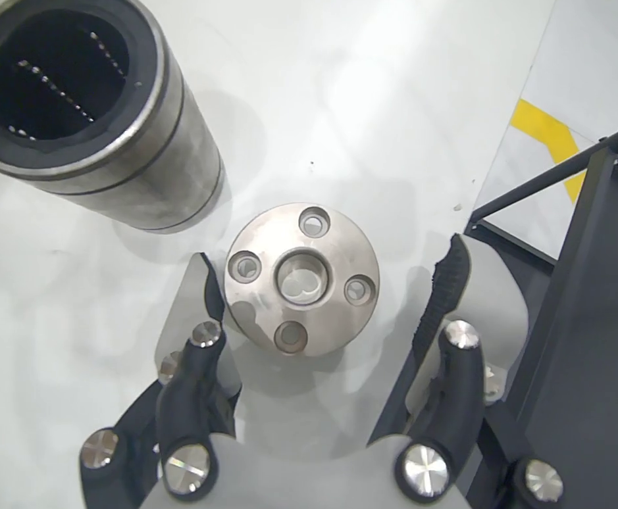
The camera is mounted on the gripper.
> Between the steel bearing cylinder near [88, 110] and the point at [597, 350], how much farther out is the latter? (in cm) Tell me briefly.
26 cm farther.
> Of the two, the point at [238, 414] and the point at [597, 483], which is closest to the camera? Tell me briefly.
The point at [238, 414], it seems.
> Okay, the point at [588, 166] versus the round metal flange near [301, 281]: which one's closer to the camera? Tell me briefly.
Should be the round metal flange near [301, 281].
